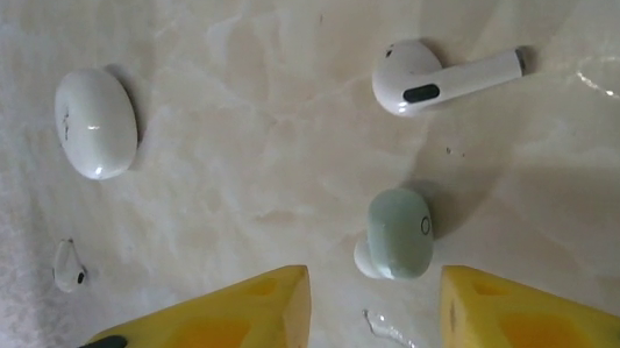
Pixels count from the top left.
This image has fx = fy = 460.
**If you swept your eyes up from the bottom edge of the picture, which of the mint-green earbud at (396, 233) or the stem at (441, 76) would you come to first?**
the mint-green earbud

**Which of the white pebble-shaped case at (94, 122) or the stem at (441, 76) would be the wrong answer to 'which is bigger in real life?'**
the stem

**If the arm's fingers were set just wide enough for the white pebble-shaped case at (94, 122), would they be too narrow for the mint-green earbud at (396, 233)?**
no

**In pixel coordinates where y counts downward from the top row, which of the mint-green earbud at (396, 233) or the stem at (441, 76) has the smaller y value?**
the stem

